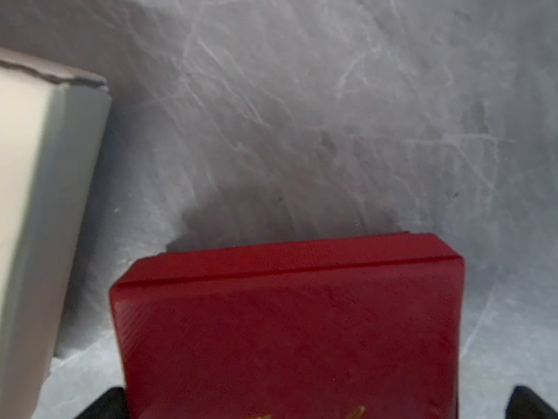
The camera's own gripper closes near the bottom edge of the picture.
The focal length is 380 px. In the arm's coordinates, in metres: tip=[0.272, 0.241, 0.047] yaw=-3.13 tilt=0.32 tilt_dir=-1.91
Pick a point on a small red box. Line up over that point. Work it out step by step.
Small red box: at (290, 348)
Going straight down, the gripper lands at: (320, 408)
Offset right in the image ≈ -0.008 m
Offset up in the image ≈ 0.018 m
Image right, in the arm's axes = (cos(yaw), sin(yaw)) = (cos(-3.13), sin(-3.13)) = (-1.000, -0.012)
Image up, in the arm's axes = (-sin(yaw), cos(yaw)) = (0.012, -1.000)
Move = offset right × image right + offset up × image up = -0.008 × (-1.000, -0.012) + 0.018 × (0.012, -1.000) = (0.008, -0.018) m
New position = tip + move = (0.272, 0.241) + (0.008, -0.018) = (0.280, 0.223) m
Distance to move = √(0.008² + (-0.018)²) = 0.01970 m
Already lined up (within 0.02 m)? 0.01970 < 0.02, so yes
